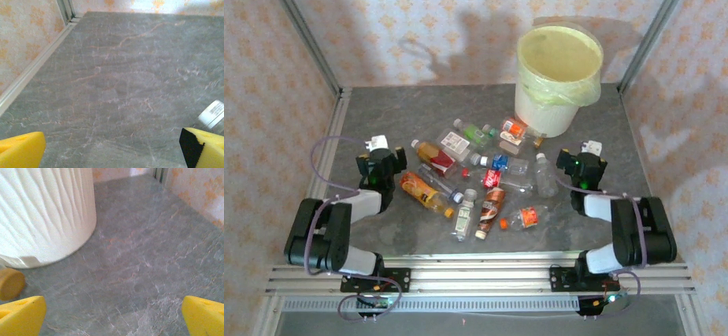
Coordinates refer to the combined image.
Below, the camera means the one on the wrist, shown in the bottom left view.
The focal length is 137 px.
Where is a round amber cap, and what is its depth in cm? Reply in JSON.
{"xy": [10, 283], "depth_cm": 17.1}
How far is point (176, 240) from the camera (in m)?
0.250
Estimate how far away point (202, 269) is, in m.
0.208
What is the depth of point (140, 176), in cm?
43.7
